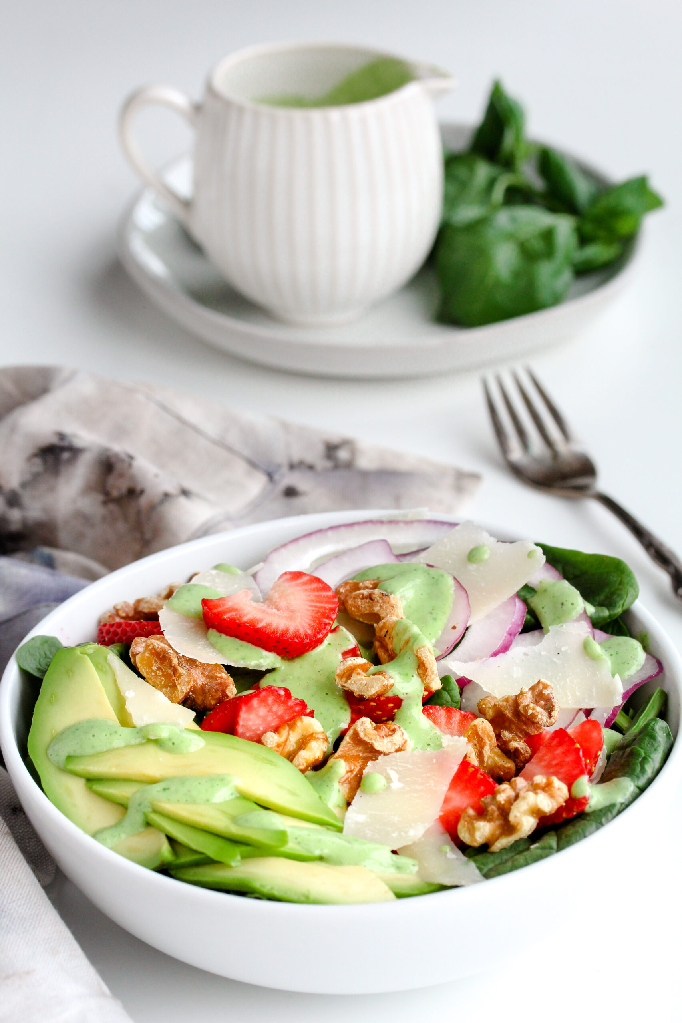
Let me know whether the white plate located at (356, 342) is farther from the camera than 200cm. True or false?
false
Camera distance of the shaved parmesan located at (549, 668), in cm?
46.4cm
The strawberry half located at (277, 615) vs the white ceramic creamer pitcher located at (308, 178), which is nearer the lens?
the strawberry half
depth from camera for the avocado slice located at (215, 759)
Measure in cm.
42.5cm
What's the length of the vector from the white plate located at (356, 342) to the strawberry half located at (277, 615), in cm?
26.5cm
